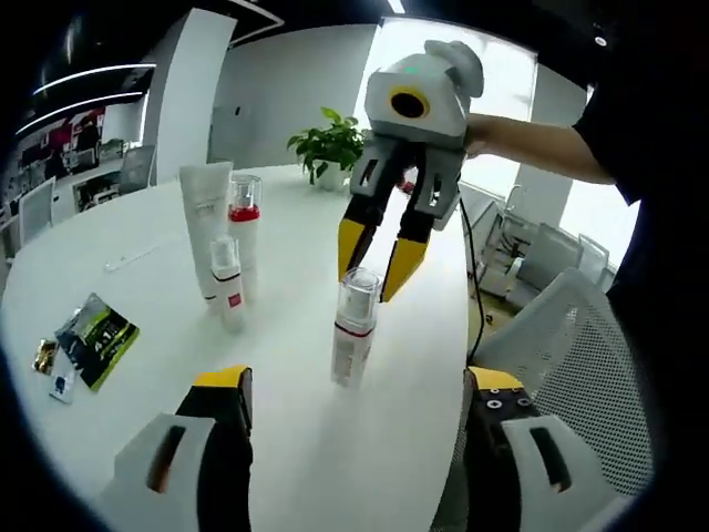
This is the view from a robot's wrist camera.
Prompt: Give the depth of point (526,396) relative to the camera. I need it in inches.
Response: Point (526,396) is at a depth of 2.6 inches.

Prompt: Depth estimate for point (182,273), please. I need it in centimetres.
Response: Looking through the camera, point (182,273) is about 30.3 centimetres away.

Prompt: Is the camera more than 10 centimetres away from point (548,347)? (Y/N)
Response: Y

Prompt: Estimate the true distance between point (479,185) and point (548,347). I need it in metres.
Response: The real-world distance between point (479,185) and point (548,347) is approximately 2.262 metres.

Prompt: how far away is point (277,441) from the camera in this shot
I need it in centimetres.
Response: The camera sees point (277,441) at a depth of 15.2 centimetres.

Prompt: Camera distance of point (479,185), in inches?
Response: Relative to the camera, point (479,185) sits at a depth of 79.5 inches.

